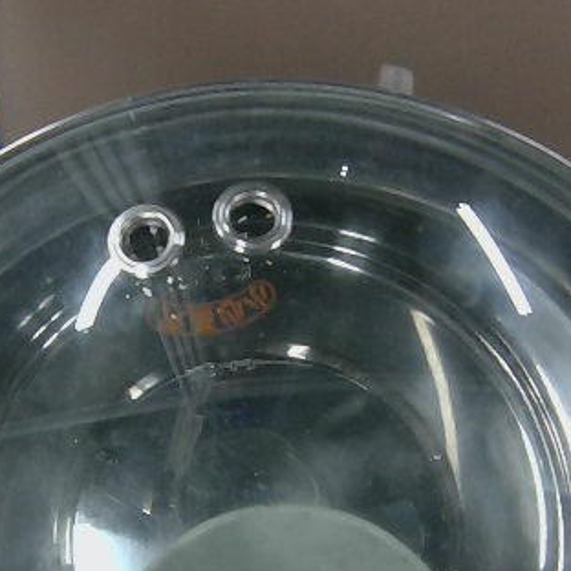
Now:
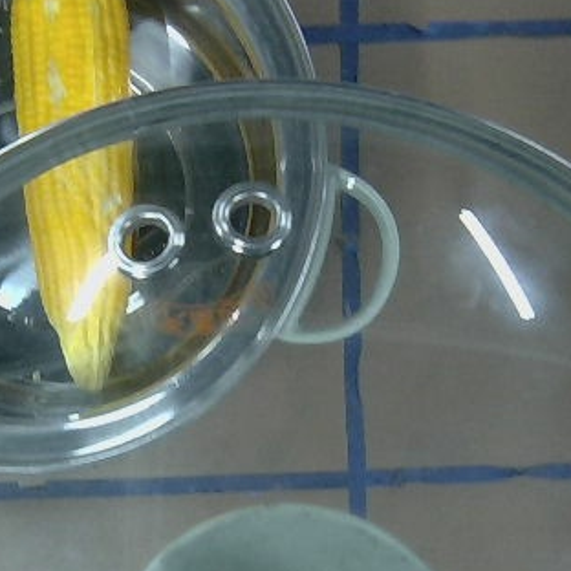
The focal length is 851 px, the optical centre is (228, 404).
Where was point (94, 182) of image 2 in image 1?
out of view
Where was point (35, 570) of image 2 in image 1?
out of view
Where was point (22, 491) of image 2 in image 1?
out of view
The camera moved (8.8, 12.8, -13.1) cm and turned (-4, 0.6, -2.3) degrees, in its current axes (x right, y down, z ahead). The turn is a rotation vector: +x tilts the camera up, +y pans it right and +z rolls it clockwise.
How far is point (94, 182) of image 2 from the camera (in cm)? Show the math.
In image 1: out of view, so can't triangulate
Depth: about 34.8 cm
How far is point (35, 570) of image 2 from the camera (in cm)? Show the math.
In image 1: out of view, so can't triangulate
Depth: about 48.6 cm
